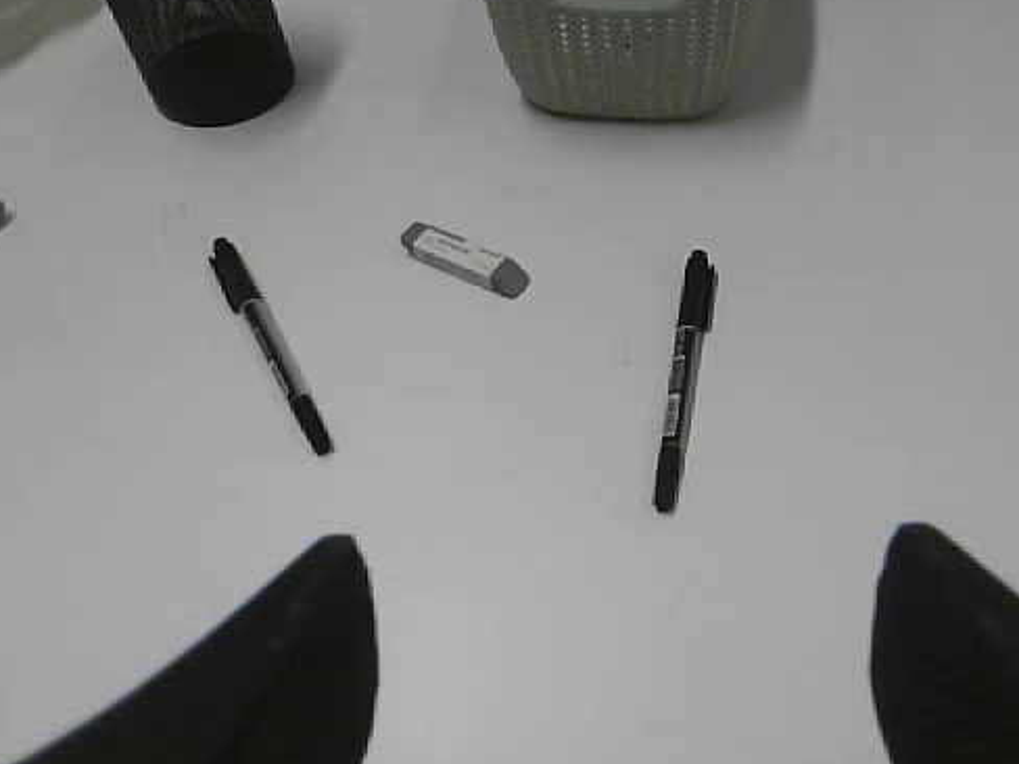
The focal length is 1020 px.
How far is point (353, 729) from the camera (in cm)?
11.2
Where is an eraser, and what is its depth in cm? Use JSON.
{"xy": [433, 247], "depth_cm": 47.9}
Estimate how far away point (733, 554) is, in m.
0.389
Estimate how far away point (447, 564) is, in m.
0.389
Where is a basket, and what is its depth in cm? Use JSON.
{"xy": [627, 28], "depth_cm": 48.9}
